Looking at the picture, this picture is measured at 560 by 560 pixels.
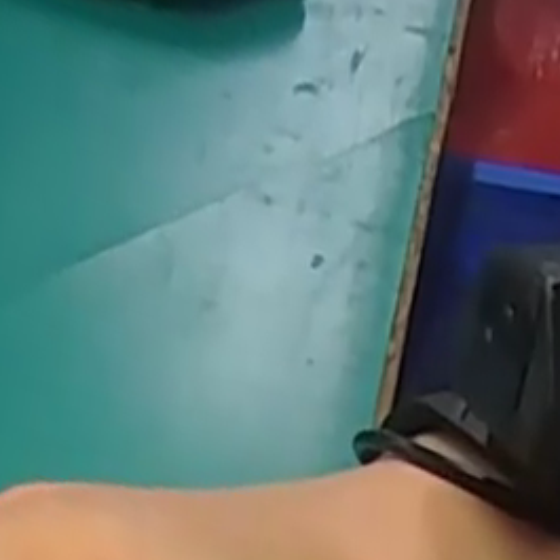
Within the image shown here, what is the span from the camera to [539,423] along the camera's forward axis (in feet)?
0.62

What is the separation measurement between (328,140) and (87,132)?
0.06 metres

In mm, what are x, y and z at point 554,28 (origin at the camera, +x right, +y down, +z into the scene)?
(224, -205, 1107)

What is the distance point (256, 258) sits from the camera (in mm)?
315

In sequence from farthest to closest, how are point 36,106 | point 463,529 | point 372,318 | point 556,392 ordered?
point 36,106 → point 372,318 → point 463,529 → point 556,392

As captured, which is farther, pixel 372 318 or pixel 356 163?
pixel 356 163

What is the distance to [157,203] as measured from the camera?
0.32 metres

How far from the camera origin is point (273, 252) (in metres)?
0.32

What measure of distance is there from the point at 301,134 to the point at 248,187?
0.02 metres

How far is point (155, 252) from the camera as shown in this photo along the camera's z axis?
31.3cm

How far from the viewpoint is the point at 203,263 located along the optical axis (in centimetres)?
31.3

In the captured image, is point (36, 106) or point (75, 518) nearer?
point (75, 518)

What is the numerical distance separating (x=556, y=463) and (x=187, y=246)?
141 millimetres

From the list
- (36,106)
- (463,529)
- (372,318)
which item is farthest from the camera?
(36,106)

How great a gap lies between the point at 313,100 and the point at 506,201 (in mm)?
542

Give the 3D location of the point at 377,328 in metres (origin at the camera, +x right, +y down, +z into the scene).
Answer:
(0.022, 0.011, 0.303)

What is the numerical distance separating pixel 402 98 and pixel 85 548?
203 mm

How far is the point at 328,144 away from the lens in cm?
34.1

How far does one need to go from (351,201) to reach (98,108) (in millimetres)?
69

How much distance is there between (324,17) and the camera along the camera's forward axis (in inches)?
15.04

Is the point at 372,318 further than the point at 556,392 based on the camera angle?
Yes

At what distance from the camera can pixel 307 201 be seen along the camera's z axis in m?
0.33

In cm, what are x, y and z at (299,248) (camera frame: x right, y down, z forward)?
(0.4, -0.8, 31.8)
